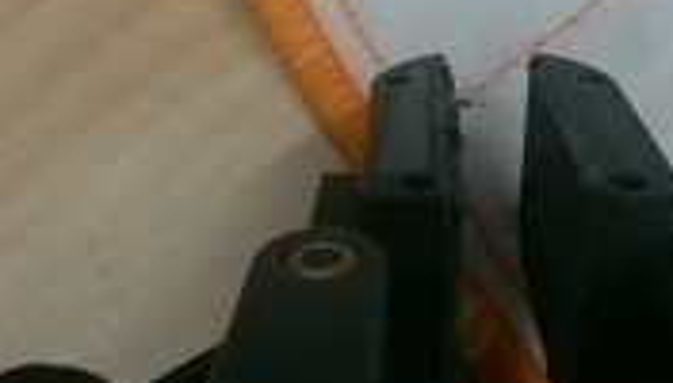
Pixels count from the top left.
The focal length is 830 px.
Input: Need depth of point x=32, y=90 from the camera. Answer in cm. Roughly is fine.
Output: 13 cm
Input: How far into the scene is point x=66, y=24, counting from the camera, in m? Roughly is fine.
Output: 0.13 m
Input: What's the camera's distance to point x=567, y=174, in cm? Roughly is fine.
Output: 8 cm
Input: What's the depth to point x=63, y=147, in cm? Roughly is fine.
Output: 12 cm
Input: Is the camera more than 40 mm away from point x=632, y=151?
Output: yes
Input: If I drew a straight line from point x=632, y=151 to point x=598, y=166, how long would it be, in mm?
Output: 5 mm
